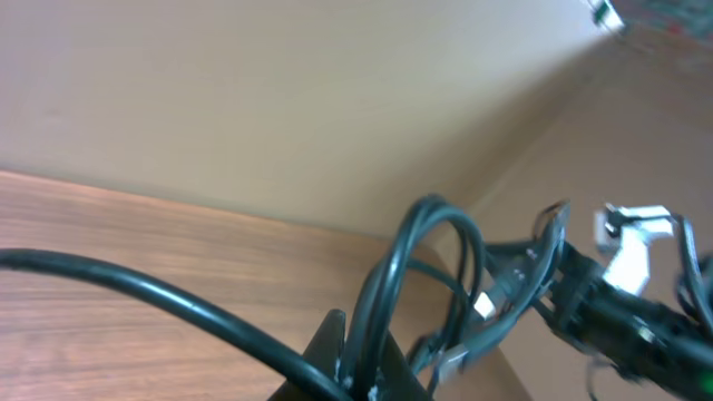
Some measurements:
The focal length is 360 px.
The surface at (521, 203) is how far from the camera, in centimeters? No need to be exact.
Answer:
99 cm from the camera.
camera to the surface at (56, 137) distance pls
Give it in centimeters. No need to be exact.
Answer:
That's 56 cm.
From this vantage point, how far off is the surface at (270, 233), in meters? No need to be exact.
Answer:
Close to 0.80 m.
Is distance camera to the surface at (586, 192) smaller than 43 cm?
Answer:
no
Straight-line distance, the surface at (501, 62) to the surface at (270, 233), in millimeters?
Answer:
Roughly 638 mm in a straight line.
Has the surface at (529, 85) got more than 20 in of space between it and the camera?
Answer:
yes
